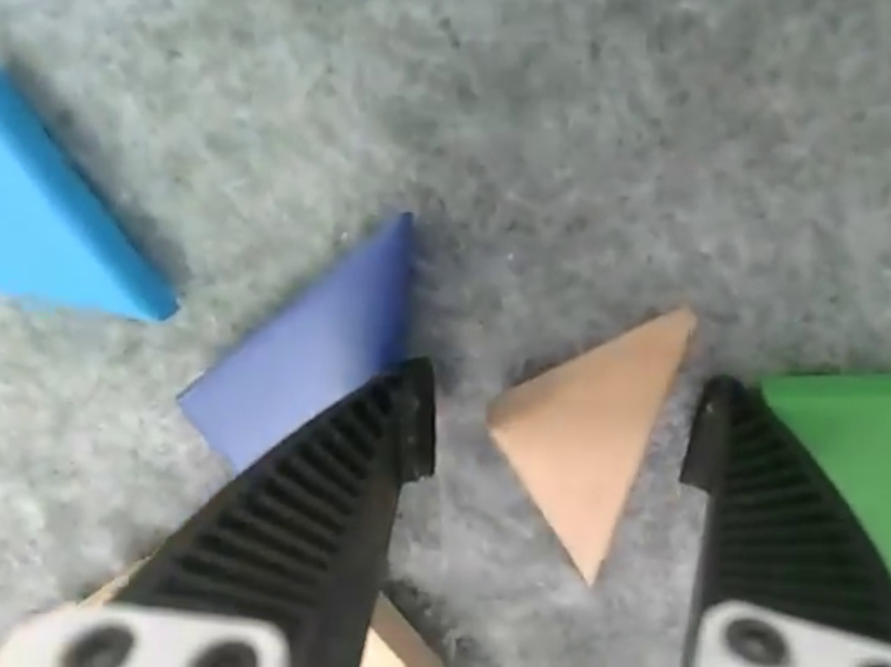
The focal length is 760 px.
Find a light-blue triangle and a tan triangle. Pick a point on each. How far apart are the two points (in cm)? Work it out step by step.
Light-blue triangle: at (34, 216), depth: about 11.5 cm
Tan triangle: at (585, 425), depth: about 11.6 cm
Gap in the image plane: about 8.9 cm
Depth gap = 11.6 - 11.5 = 0.1 cm
Total distance = sqrt(gap in the image plane^2 + depth gap^2) = sqrt(8.9^2 + 0.1^2) = 8.9 cm
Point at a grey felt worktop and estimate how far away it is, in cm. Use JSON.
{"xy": [610, 32], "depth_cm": 10.7}
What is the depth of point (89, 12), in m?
0.12
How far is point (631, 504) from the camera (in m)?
0.12
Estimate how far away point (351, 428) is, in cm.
10.4
